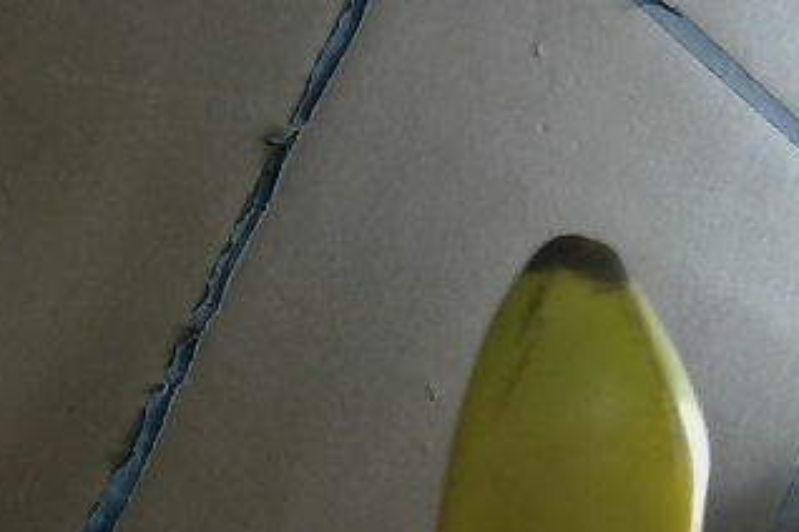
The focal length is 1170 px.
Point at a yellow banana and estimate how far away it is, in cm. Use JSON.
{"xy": [579, 468], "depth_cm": 11.6}
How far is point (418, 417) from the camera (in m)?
0.409
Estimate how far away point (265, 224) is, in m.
0.347
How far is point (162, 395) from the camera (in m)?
0.339
